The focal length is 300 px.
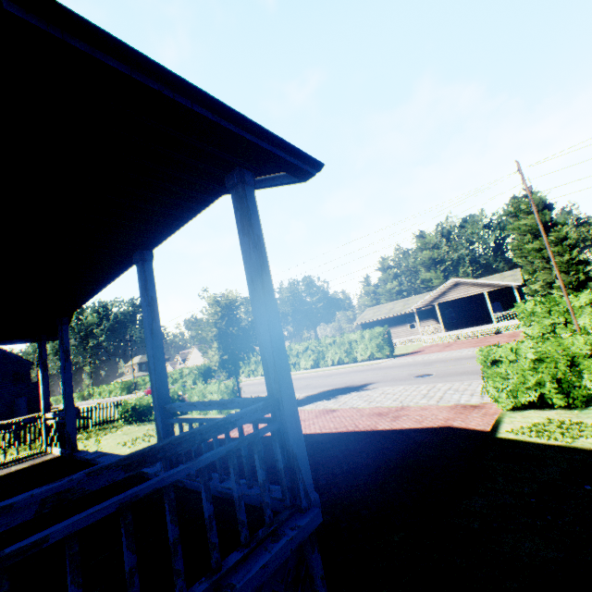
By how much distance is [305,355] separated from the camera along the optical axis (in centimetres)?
3366

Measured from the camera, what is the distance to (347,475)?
17.5ft

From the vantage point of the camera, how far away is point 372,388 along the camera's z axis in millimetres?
15477

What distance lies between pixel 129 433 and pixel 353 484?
466 inches

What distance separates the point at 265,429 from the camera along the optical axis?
2.62 metres

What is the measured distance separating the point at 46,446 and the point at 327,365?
86.7 ft

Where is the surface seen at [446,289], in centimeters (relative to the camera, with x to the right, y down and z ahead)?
(1695, -68, 3338)

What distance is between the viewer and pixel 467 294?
105 feet

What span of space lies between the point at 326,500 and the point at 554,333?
2401cm

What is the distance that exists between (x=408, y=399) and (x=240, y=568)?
11.2 metres

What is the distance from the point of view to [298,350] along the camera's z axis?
3484 centimetres

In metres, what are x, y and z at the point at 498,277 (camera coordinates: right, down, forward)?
(25.63, -2.40, 37.53)

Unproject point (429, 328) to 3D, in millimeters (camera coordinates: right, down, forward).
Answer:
(17244, 4236, 38188)

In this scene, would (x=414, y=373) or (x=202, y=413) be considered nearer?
(x=414, y=373)

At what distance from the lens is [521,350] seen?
8.16m

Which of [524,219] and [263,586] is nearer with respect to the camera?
[263,586]

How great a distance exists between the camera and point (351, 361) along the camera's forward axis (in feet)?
99.4

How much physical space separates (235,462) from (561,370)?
8.88m

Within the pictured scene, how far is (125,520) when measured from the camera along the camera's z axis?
172 cm

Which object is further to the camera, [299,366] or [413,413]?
[299,366]

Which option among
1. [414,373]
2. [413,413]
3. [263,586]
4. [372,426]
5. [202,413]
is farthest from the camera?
[202,413]

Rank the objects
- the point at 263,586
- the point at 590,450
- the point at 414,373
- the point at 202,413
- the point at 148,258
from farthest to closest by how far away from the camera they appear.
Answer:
the point at 202,413 > the point at 414,373 > the point at 590,450 > the point at 148,258 > the point at 263,586

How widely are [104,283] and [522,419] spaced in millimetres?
10249
